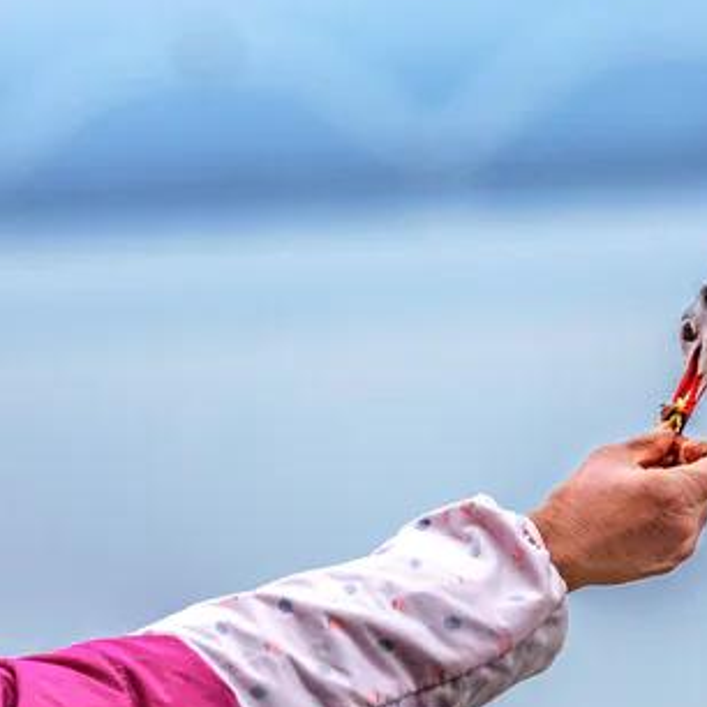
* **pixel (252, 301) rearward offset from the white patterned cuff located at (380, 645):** 2.2 feet
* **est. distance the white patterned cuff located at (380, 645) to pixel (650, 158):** 2.4 feet
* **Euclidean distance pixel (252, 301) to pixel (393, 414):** 0.4 feet
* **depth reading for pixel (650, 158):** 7.3 feet
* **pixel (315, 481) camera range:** 7.3 feet
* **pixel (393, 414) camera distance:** 7.4 feet
